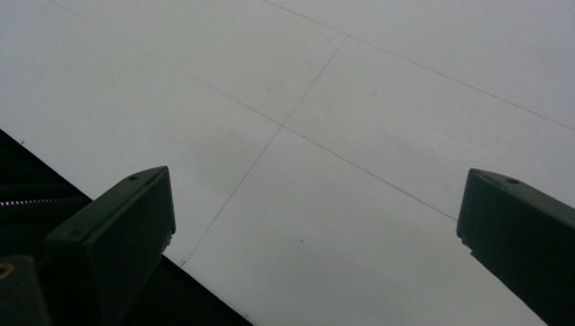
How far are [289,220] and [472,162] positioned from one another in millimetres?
121

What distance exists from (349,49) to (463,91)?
0.086 metres

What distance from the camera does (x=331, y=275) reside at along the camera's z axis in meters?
0.167

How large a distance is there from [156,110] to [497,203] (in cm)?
20.9

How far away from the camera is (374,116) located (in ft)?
0.659

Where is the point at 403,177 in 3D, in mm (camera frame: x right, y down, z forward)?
(73, 9, 184)

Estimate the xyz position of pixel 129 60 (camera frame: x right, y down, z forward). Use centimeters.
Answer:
(-12.6, -8.1, 23.4)

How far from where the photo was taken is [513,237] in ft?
0.239

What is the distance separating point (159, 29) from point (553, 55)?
0.301 metres

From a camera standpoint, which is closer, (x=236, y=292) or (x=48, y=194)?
(x=236, y=292)

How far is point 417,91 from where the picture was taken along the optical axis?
20.6 cm

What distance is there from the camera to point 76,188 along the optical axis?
196 millimetres

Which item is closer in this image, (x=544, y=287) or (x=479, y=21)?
(x=544, y=287)

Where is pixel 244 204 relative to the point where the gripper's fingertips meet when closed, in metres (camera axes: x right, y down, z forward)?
(-0.035, 0.020, 0.072)

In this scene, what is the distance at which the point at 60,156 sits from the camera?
8.09 inches

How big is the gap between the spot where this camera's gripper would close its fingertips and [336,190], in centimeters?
7.6

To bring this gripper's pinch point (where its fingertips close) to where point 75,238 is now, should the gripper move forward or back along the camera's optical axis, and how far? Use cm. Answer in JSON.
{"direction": "back", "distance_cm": 5.5}

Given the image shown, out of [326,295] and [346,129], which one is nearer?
[326,295]

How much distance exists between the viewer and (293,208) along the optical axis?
0.182 metres

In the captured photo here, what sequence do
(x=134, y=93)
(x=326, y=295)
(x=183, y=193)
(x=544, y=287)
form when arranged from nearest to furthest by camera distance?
(x=544, y=287) → (x=326, y=295) → (x=183, y=193) → (x=134, y=93)

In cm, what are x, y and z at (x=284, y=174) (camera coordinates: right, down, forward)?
(-0.2, 0.8, 19.0)

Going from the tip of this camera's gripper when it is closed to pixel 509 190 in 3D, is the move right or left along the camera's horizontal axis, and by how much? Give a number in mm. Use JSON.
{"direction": "right", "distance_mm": 49}

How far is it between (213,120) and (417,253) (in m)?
0.156

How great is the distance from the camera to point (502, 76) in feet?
0.675

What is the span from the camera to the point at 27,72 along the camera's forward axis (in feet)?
0.772

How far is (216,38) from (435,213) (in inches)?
8.05

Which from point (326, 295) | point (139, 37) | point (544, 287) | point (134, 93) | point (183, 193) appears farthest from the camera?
point (139, 37)
